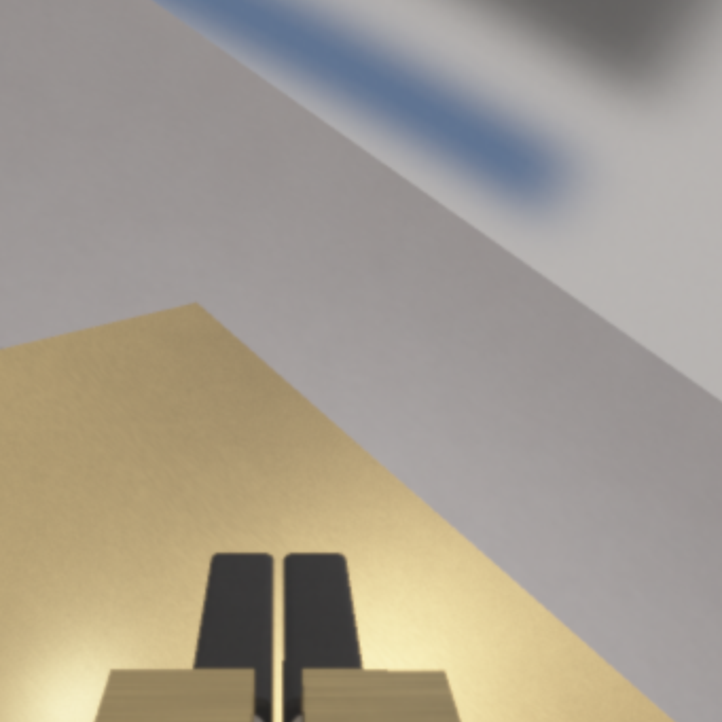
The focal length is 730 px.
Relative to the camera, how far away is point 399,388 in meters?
2.496

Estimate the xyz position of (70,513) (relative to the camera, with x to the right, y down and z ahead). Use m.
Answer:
(-0.250, 0.132, 0.603)

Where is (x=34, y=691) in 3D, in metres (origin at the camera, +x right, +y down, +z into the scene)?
(-0.222, 0.226, 0.475)

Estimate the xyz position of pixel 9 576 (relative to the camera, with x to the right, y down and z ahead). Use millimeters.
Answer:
(-267, 165, 528)

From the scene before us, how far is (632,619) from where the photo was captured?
2116mm

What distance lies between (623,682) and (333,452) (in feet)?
1.303

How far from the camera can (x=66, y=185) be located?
8.006ft

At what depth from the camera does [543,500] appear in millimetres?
2389

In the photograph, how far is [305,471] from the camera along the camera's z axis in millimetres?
817

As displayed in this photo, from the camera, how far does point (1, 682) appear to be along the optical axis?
1.534 ft

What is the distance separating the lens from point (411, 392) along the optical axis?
2518 mm

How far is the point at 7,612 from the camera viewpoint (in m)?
0.506

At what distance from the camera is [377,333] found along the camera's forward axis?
2.756 meters
